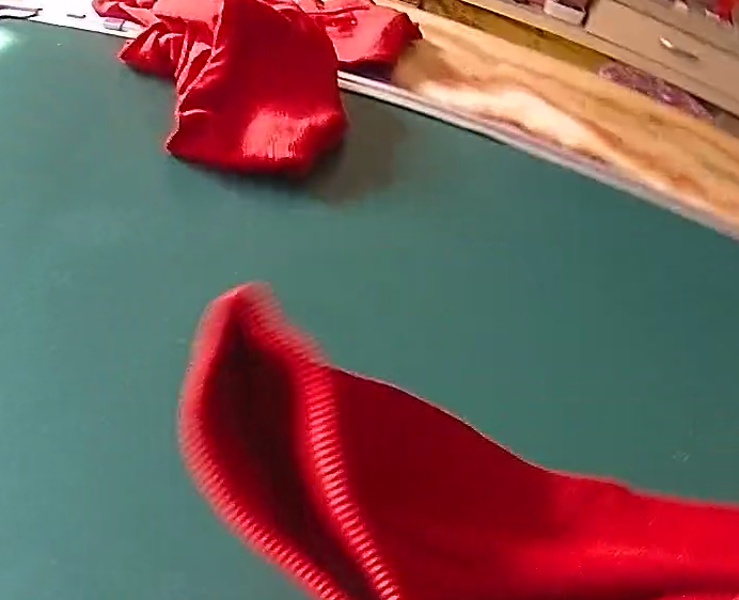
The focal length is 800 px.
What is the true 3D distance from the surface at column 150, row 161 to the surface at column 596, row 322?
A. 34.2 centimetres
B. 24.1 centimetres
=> B
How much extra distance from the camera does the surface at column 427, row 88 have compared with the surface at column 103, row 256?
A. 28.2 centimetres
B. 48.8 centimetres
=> A
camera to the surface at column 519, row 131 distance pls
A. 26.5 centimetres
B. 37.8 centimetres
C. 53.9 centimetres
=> C
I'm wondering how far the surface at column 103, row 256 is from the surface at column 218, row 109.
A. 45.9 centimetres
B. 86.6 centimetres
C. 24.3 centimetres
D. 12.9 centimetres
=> D
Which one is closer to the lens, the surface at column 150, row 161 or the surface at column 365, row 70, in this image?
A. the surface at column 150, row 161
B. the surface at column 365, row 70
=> A
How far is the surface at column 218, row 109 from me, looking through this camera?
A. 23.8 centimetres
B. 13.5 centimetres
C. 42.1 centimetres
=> C
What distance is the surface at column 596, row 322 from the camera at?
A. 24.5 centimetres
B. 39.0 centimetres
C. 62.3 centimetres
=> B
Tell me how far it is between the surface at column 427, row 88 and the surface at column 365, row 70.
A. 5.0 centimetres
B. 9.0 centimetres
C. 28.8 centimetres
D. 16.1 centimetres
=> A
